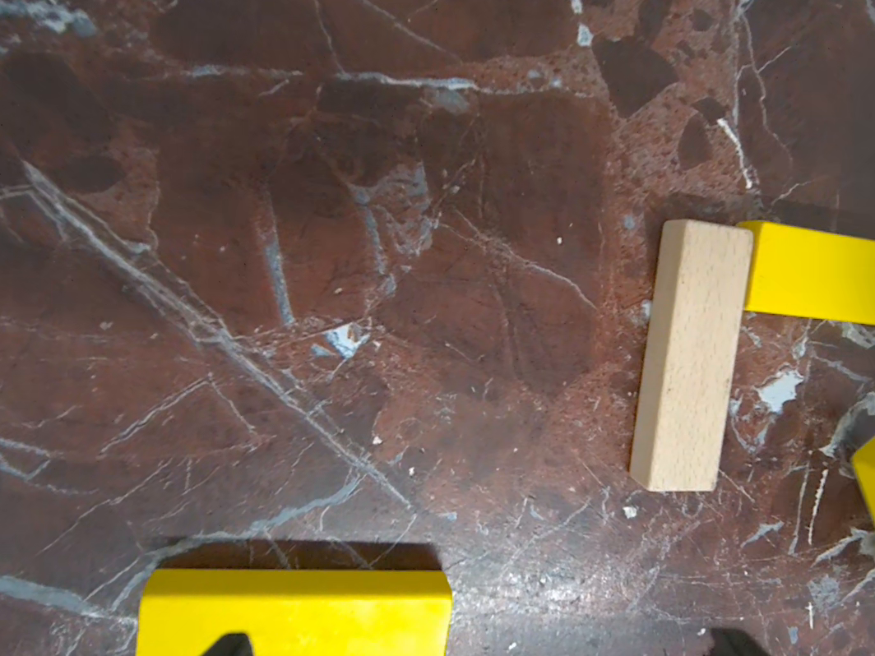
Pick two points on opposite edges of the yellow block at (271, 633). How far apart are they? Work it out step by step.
Actual size: about 8.9 cm
Edges: (137, 633), (447, 633)
Size in pixels = 447 - 137 = 310 px
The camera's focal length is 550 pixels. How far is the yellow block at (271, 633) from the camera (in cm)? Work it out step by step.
Depth = focal length * actual size / size in pixels = 550 * 8.9 / 310 = 15.8 cm
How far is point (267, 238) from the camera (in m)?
0.163
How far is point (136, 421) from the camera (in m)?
0.160
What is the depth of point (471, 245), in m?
0.181
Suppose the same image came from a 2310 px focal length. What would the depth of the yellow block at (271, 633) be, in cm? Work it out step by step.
Depth = focal length * actual size / size in pixels = 2310 * 8.9 / 310 = 66.3 cm
